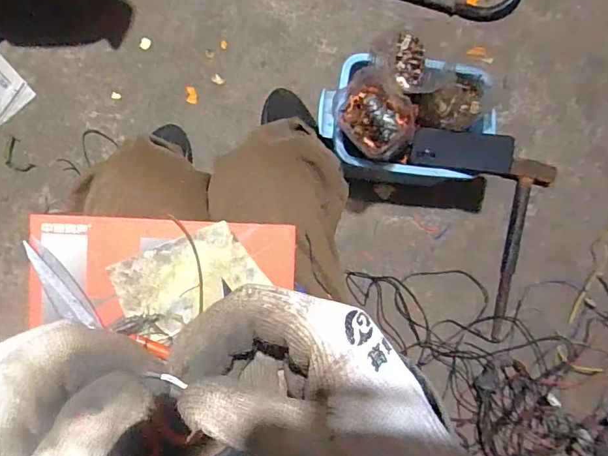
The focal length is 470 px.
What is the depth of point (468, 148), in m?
0.775
